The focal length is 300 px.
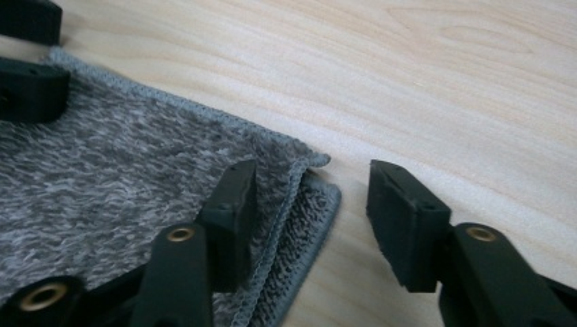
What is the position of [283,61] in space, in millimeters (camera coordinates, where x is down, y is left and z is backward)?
(-47, 2, -138)

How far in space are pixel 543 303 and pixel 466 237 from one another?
1.8 cm

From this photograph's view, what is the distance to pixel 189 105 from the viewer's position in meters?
0.12

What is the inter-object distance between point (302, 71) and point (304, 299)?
0.311 feet

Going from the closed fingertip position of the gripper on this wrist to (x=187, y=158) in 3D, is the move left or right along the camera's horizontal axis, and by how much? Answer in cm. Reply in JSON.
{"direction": "left", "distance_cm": 4.4}

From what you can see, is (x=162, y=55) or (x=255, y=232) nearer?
(x=255, y=232)

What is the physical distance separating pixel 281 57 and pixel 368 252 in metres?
0.09

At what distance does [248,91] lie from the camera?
0.444 feet

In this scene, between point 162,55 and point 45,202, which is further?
point 162,55

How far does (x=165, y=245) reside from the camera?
0.201 ft

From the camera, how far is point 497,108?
0.12 m

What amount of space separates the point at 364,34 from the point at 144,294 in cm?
13.4

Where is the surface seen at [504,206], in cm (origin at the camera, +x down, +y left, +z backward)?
(1.6, -7.8, -10.5)

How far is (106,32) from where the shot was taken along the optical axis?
16.0 centimetres

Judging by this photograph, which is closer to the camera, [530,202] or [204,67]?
[530,202]

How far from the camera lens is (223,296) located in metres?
0.09

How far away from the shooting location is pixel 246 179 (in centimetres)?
8.2

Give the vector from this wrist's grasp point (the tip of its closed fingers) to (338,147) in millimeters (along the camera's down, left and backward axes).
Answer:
(-13, -12, -8)

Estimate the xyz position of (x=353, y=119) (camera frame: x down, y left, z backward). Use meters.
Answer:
(-0.018, -0.027, -0.124)

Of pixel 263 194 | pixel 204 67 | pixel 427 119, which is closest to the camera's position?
pixel 263 194

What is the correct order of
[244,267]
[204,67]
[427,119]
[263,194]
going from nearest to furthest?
[244,267], [263,194], [427,119], [204,67]

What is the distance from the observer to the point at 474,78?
123 millimetres

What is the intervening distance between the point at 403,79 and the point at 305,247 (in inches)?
3.21

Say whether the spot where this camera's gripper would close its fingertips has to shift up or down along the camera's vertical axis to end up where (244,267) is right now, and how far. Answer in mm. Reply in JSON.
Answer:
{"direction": "down", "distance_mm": 19}

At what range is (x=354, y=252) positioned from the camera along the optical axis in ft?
0.35

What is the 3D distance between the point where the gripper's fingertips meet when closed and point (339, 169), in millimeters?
13

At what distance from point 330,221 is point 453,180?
0.05 metres
